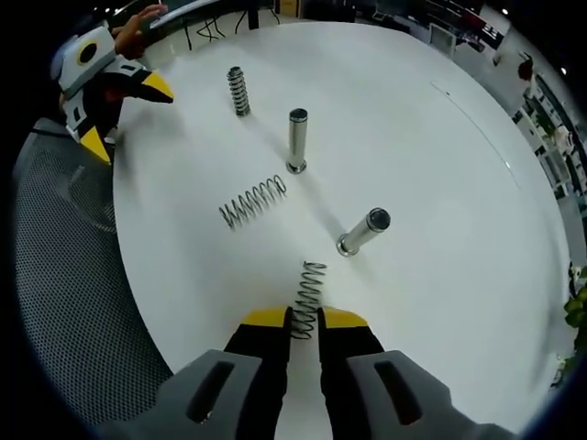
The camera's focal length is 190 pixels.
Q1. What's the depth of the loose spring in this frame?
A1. Close to 0.149 meters.

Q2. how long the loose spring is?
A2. 0.055 meters or so.

